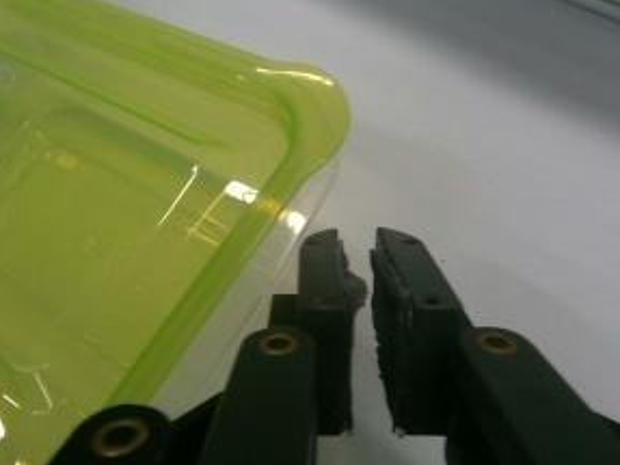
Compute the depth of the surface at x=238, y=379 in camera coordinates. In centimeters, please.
The distance from the camera to the surface at x=238, y=379 is 6.3 cm.
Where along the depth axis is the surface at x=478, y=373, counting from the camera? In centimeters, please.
In this image, the depth of the surface at x=478, y=373 is roughly 6.3 cm.
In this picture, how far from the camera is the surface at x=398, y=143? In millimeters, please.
The surface at x=398, y=143 sits 156 mm from the camera.
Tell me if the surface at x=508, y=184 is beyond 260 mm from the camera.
no
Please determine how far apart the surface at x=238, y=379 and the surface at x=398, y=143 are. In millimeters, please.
The vector from the surface at x=238, y=379 to the surface at x=398, y=143 has a length of 113 mm.
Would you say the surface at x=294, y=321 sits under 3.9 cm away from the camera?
no
